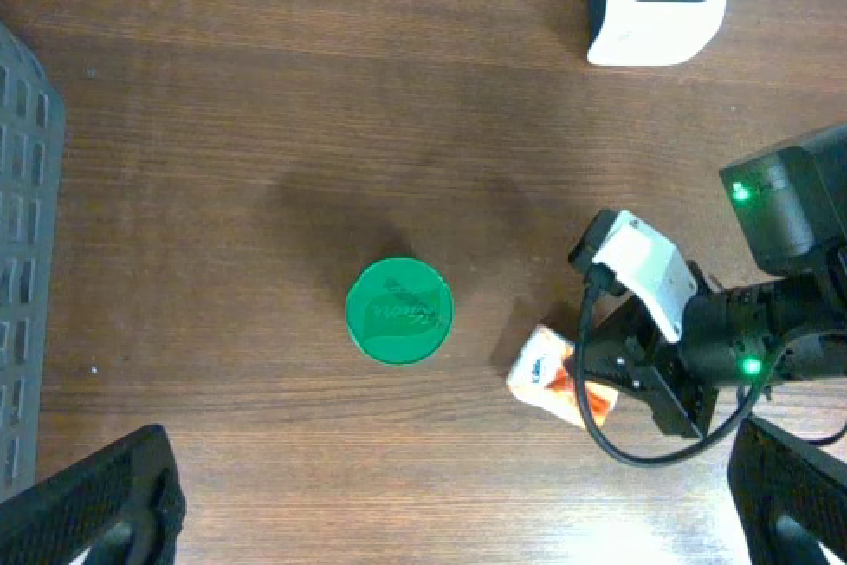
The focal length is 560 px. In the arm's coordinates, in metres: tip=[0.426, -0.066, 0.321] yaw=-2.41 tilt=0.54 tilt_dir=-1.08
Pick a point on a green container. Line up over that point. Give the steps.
Green container: pixel (399, 311)
Where the gripper would land: (398, 336)
Gap right in the image ≈ 0.001 m
Gap up in the image ≈ 0.016 m
Image right, in the arm's axes = (cos(yaw), sin(yaw)) = (cos(-2.41), sin(-2.41)) = (-0.744, -0.668)
Image up, in the arm's axes = (-sin(yaw), cos(yaw)) = (0.668, -0.744)
Move = gap right × image right + gap up × image up = 0.001 × (-0.744, -0.668) + 0.016 × (0.668, -0.744) = (0.010, -0.013) m
Target = tip + move = (0.426, -0.066) + (0.010, -0.013) = (0.436, -0.079) m
Distance to move = √(0.010² + (-0.013)²) = 0.016 m
Lined up to begin with (within 0.02 m)? 0.016 < 0.02, so yes
